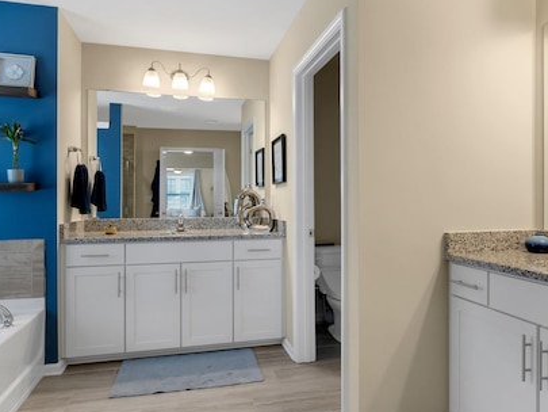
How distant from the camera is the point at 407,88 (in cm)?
185

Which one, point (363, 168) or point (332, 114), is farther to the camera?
point (332, 114)

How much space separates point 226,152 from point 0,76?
1.77 meters

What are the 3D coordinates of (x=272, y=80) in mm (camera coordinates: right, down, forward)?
(-5, -1109, 3487)

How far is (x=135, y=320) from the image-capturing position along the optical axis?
291 cm

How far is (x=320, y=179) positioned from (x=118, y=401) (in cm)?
233

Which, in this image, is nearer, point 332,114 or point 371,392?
point 371,392

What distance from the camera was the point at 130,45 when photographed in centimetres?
334

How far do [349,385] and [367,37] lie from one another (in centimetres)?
166

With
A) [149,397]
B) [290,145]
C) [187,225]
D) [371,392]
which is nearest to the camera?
[371,392]

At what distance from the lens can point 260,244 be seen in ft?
10.3

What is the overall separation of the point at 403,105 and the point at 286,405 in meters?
1.75

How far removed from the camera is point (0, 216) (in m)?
2.68

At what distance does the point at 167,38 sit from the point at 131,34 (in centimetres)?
26

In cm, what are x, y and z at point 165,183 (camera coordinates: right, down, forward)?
(-97, -20, 359)

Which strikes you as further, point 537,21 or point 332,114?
point 332,114

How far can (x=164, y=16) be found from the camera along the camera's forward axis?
9.24 ft

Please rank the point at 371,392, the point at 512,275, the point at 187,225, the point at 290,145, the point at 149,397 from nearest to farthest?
the point at 512,275, the point at 371,392, the point at 149,397, the point at 290,145, the point at 187,225

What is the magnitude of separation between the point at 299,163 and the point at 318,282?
1.12m

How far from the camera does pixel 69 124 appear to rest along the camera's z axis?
2991mm

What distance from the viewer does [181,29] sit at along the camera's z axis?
118 inches

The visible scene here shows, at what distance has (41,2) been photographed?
8.76 ft

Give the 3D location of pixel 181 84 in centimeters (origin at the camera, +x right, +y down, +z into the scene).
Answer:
(-77, -102, 334)
